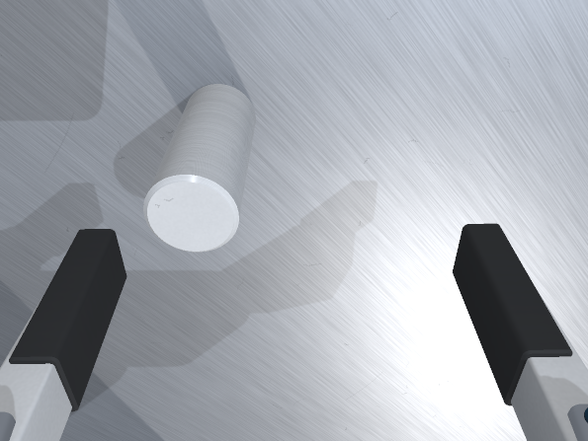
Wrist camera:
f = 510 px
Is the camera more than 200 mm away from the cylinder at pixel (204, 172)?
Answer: No.
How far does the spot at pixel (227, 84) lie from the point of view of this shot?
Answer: Depth: 170 mm.
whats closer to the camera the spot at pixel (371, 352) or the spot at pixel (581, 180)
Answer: Going with the spot at pixel (581, 180).
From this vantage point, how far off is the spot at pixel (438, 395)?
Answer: Around 268 mm.
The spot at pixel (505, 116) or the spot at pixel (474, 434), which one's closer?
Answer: That's the spot at pixel (505, 116).
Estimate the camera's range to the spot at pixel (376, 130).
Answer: It's roughly 179 mm from the lens.
